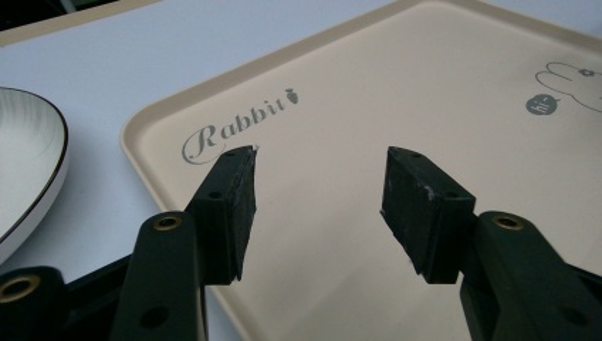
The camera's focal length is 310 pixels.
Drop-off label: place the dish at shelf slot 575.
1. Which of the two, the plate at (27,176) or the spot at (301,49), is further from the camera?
the spot at (301,49)
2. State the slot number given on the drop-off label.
Slot 575
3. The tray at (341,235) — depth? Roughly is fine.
16 cm
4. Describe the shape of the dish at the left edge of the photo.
It looks round, with a curved rim.
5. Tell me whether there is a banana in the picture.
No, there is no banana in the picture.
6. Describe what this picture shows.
A black two-jaw gripper is held over a beige tray printed with the word "Rabbit" and a line drawing, with part of a white, dark-rimmed dish to the left on a pale surface.
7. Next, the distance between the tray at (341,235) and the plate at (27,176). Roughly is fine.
19 cm
